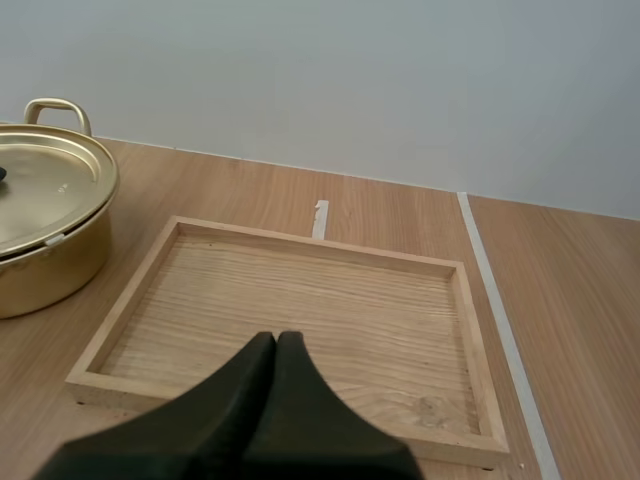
<question>Is the surface at (594,170) nearer the camera than the surface at (416,26), or is it the reverse?</question>
<answer>surface at (416,26)</answer>
<question>Tell me which of the surface at (282,45) and the surface at (326,423) is more distant from the lens.</question>
<answer>surface at (282,45)</answer>
<question>What's the straight distance from the surface at (62,40) over to the surface at (416,26) (inches)? Leave out the unit.</question>
<answer>14.0</answer>
<question>What distance is the surface at (62,40) from the camera at (inches)? Leave out the unit.</question>
<answer>15.5</answer>
